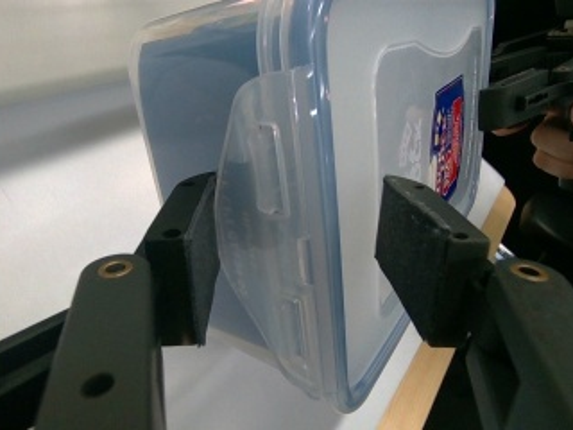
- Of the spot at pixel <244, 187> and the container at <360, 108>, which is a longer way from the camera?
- The container at <360, 108>
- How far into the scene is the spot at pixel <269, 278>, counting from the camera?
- Approx. 12.0 centimetres
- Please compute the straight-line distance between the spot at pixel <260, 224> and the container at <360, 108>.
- Approx. 5.5 centimetres
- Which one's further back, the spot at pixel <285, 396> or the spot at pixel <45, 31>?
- The spot at pixel <45, 31>
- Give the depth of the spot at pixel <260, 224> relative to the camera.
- Approx. 11.3 centimetres
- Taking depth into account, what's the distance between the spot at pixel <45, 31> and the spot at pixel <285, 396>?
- Approx. 26.7 centimetres
